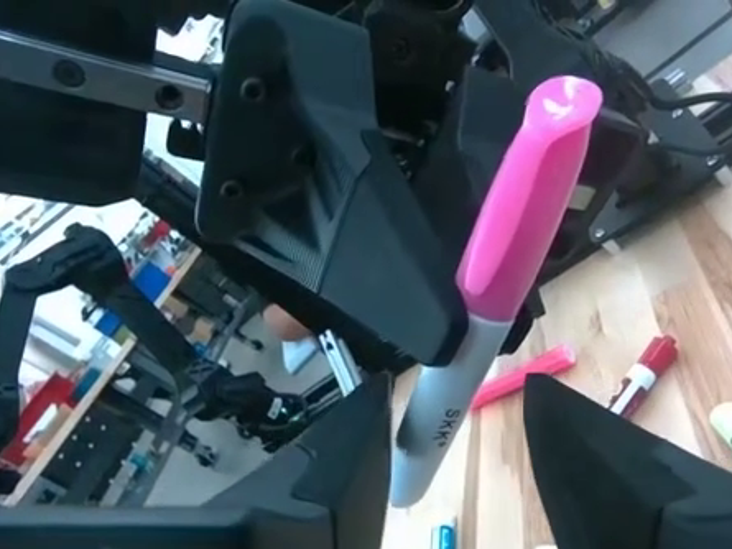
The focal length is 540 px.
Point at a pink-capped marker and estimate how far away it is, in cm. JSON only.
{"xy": [530, 191], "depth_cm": 8.1}
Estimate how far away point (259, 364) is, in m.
4.22
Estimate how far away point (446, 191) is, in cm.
14.5
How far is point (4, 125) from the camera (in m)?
0.13
